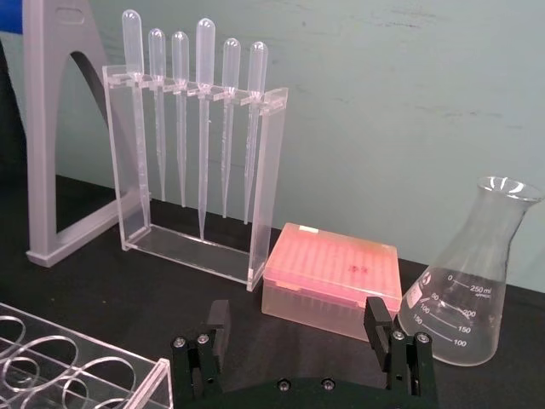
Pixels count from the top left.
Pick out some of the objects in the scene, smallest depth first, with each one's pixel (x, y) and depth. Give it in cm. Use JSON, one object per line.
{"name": "plastic transfer pipette", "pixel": [205, 31], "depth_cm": 25.7}
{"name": "plastic transfer pipette", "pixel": [232, 49], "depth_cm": 25.9}
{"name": "plastic transfer pipette", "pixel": [259, 51], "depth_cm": 26.2}
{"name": "glass erlenmeyer flask", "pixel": [458, 300], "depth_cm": 26.9}
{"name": "plastic transfer pipette", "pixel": [180, 40], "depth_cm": 27.0}
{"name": "plastic transfer pipette", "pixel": [131, 20], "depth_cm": 27.6}
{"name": "plastic transfer pipette", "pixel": [157, 37], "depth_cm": 27.6}
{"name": "gray plastic stand", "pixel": [55, 31], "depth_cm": 28.2}
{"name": "pink pipette tip box", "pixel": [316, 278], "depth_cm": 28.6}
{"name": "clear acrylic tube rack", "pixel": [126, 87], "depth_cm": 30.2}
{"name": "clear acrylic pipette stand", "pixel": [138, 231], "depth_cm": 38.2}

